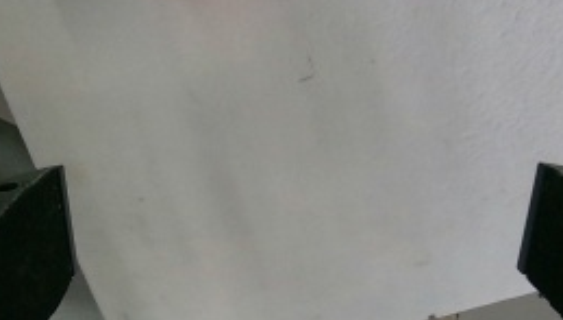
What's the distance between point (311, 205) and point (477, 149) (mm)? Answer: approximately 60 millimeters
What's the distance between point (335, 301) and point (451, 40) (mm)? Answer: approximately 101 millimeters
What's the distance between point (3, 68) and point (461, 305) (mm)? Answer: approximately 186 millimeters
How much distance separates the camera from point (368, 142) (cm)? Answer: approximately 16.5 centimeters
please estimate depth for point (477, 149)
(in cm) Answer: approximately 16.9 centimeters
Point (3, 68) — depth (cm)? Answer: approximately 14.9 centimeters
